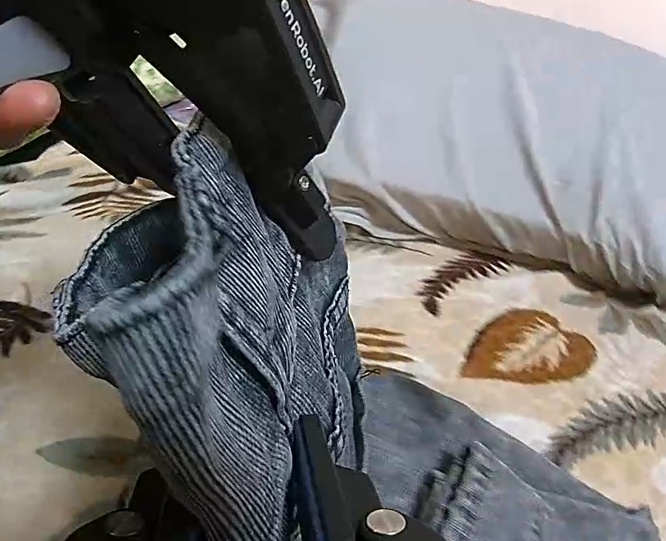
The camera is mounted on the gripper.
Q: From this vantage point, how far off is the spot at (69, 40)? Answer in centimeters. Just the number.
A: 8.6
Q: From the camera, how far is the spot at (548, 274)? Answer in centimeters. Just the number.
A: 56.4
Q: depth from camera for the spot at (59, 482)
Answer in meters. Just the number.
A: 0.231
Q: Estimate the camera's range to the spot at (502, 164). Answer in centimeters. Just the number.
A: 55.1
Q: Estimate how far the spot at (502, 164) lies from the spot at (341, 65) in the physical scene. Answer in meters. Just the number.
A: 0.232
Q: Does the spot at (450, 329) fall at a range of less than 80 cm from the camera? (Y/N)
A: Y
